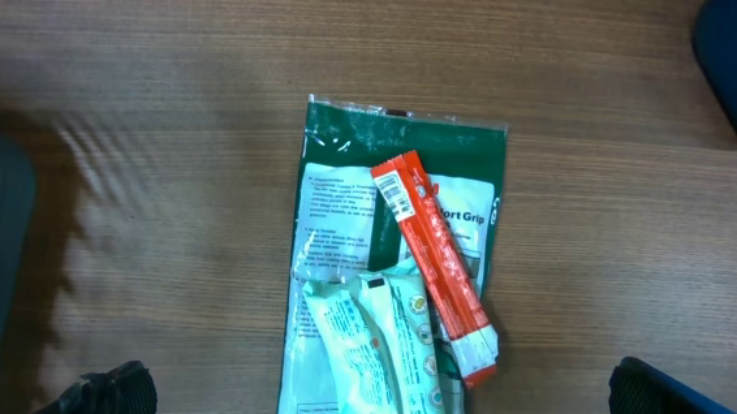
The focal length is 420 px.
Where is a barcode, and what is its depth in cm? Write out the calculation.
Location: (388, 182)
Opposite edges: (385, 175), (405, 218)
Span in the image = √((405 − 385)² + (218 − 175)²) = 47 px
Actual span ≈ 3.1 cm
Depth = focal length × actual span ÷ span in the image = 420 × 3.1 ÷ 47 = 27.7 cm
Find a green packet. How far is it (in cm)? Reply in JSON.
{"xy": [348, 241], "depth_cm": 28.1}
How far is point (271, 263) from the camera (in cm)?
29.2
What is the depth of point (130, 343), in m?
0.284
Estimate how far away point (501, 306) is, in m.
0.302
